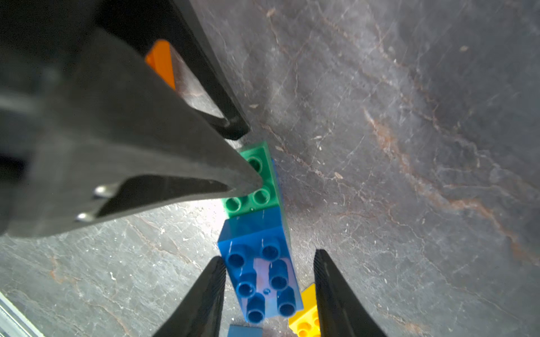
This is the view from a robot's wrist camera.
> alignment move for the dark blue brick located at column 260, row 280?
left 0.3 cm, down 0.1 cm
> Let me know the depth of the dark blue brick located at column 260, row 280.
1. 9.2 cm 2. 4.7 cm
1
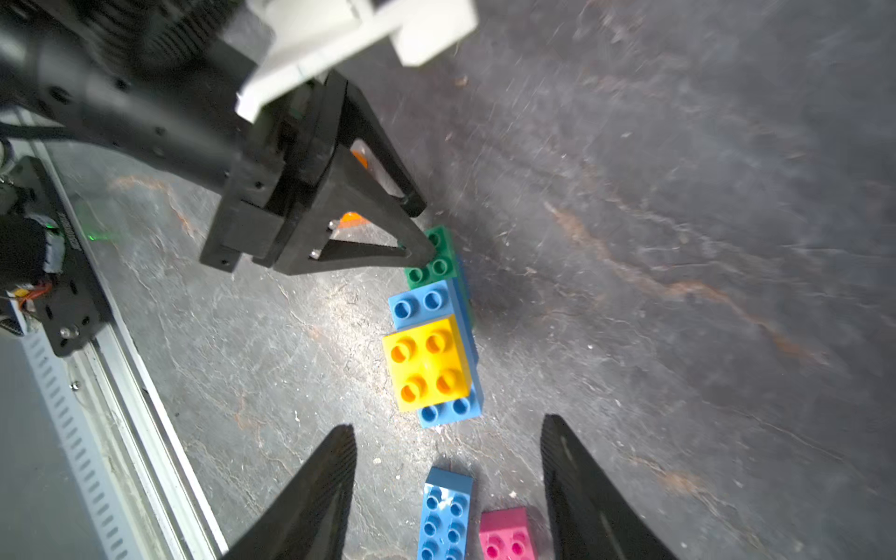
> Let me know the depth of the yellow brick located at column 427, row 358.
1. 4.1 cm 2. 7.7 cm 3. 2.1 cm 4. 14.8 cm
4
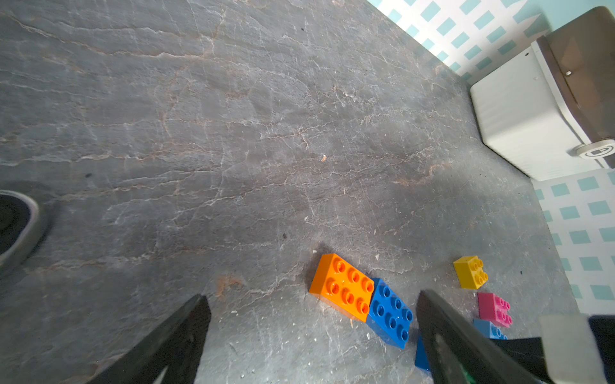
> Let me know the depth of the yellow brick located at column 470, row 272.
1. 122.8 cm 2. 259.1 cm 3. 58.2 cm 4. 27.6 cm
4
